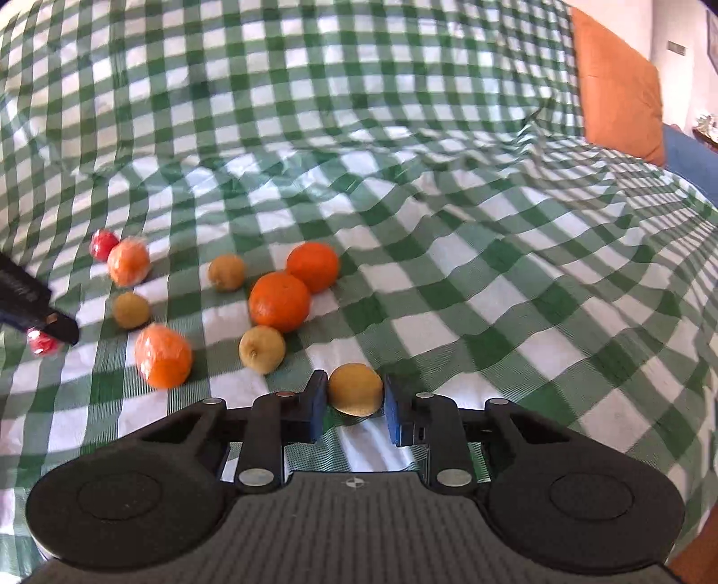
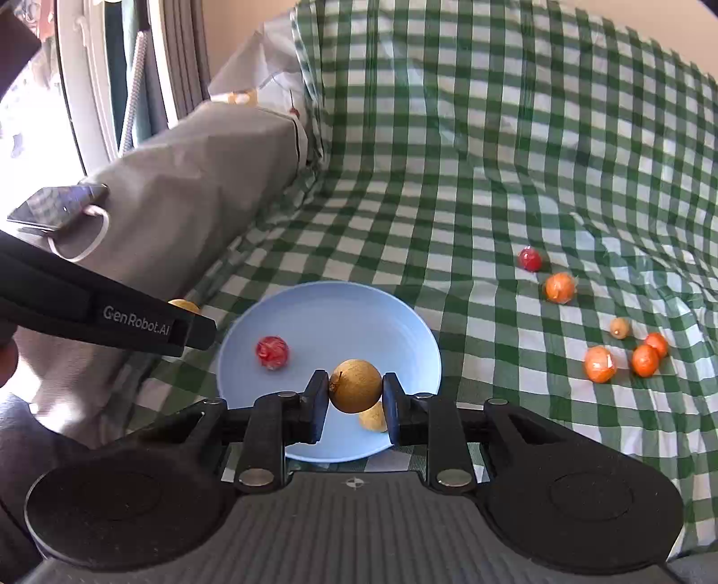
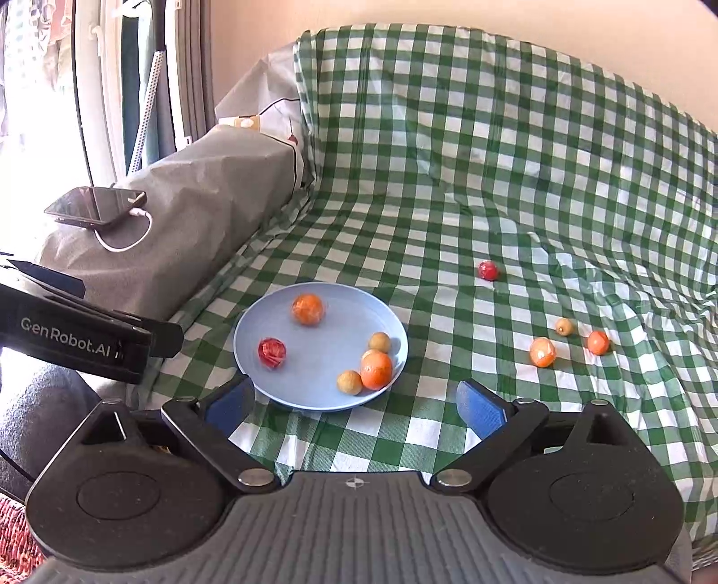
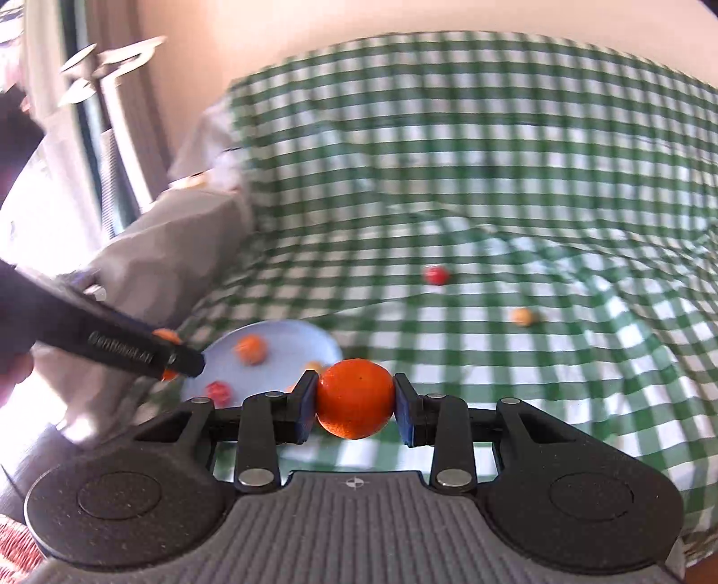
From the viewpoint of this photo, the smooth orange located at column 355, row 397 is 116 mm away.
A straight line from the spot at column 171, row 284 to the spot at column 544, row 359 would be 551 mm long.
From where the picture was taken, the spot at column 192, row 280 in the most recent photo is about 526 mm away.
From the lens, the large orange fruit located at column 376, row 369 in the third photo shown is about 329 mm away.
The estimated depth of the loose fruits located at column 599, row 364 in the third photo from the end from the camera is 279 mm.
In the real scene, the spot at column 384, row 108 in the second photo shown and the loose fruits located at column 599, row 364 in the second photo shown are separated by 548 mm, point to point.
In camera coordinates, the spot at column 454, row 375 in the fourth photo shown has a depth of 382 mm.
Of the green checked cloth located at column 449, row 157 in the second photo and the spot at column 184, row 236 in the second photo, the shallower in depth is the spot at column 184, row 236 in the second photo.
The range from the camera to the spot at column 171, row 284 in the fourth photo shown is 476 mm.
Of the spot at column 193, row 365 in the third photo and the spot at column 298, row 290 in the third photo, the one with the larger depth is the spot at column 298, row 290 in the third photo.
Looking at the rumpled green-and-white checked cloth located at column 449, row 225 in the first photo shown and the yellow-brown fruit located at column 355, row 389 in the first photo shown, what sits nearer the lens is the yellow-brown fruit.
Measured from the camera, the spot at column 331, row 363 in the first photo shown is 186 mm away.
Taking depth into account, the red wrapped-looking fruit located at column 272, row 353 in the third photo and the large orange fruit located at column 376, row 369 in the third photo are 114 mm apart.
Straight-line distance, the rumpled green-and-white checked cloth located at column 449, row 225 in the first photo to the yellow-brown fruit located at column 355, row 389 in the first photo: 184 mm.
